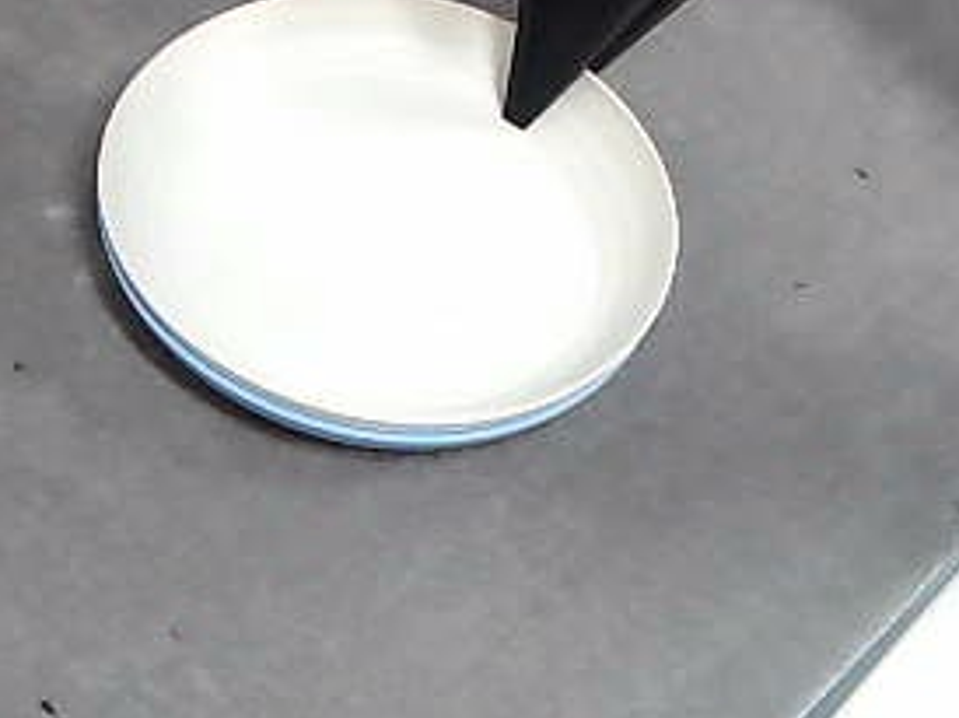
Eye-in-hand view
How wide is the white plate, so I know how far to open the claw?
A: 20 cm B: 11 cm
A
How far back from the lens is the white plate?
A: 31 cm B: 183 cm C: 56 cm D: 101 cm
C
